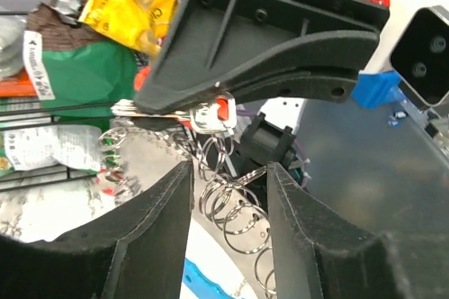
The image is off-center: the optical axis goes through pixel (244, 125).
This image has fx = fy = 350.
Operator: Give the coordinates of the white tag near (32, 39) relative to where the fingertips meet when the gripper is closed, in cm, camera axes x forward, y left, z up.
Robot: (25.5, 23.9, 11.8)
